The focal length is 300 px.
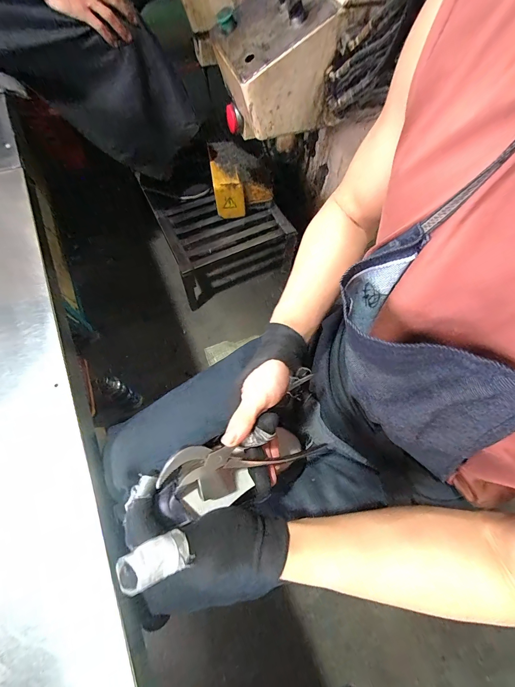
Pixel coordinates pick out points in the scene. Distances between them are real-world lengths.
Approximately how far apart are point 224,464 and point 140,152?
111.3 centimetres

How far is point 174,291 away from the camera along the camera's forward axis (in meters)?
1.273

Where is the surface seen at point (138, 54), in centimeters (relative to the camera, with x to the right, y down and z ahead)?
(-30.4, -73.6, 75.2)

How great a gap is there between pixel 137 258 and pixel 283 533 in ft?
3.950

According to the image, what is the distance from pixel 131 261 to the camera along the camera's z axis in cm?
121.2

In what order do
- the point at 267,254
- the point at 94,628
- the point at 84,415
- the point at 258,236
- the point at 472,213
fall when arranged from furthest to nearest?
the point at 267,254 → the point at 258,236 → the point at 84,415 → the point at 94,628 → the point at 472,213

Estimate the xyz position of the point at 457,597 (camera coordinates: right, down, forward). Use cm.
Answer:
(16.6, 21.0, 24.5)

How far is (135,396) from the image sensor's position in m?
1.062

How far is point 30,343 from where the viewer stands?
41.6 cm

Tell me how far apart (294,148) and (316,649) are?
172.1 centimetres

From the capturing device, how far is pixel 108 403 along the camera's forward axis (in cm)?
104.2

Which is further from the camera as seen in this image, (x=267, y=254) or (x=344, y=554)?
(x=267, y=254)

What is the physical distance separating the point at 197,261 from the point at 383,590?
100.3cm

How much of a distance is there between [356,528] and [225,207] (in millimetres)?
1066

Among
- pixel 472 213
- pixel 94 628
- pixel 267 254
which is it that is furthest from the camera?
pixel 267 254

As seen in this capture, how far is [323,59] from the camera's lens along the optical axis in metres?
0.628

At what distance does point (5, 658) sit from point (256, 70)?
95.3 cm

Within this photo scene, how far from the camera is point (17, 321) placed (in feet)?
1.407

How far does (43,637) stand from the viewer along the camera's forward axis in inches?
11.63

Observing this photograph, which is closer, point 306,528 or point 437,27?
point 437,27

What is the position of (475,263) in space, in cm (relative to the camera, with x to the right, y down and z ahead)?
(14.1, -5.2, 19.1)

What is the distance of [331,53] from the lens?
0.622 metres

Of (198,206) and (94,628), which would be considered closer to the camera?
(94,628)
